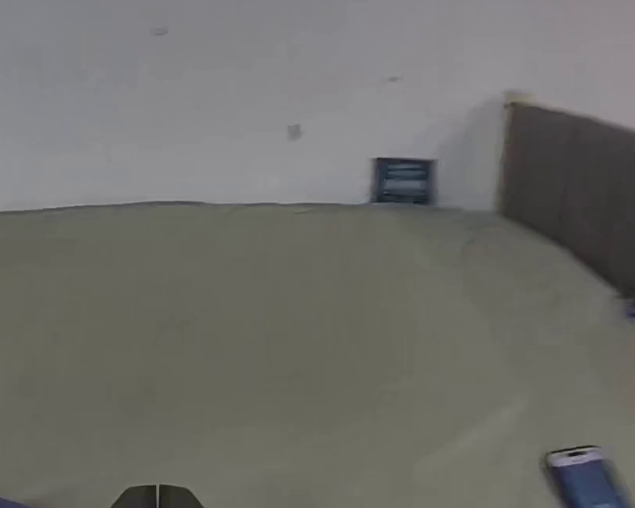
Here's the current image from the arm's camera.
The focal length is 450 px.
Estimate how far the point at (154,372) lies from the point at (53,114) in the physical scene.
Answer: approximately 96.8 centimetres
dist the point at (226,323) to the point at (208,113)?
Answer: approximately 74.1 centimetres
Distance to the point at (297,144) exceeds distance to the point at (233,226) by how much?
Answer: approximately 22.5 centimetres
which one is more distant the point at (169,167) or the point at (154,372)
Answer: the point at (169,167)
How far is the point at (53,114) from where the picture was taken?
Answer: approximately 106.6 centimetres
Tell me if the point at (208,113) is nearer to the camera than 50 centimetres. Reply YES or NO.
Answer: NO
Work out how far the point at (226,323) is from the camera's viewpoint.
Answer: approximately 59.7 centimetres
